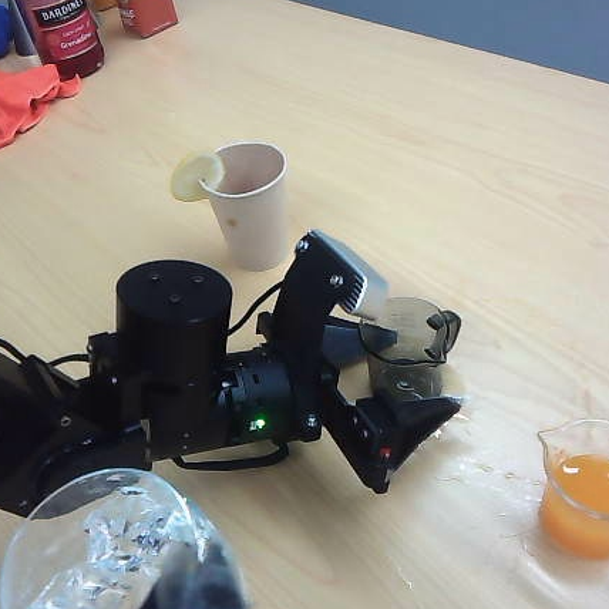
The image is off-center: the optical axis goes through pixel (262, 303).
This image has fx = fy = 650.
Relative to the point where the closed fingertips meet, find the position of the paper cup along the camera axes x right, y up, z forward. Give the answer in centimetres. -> [-0.3, 11.7, 41.3]
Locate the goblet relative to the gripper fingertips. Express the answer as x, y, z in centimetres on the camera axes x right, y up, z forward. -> [-5.2, -5.3, 13.0]
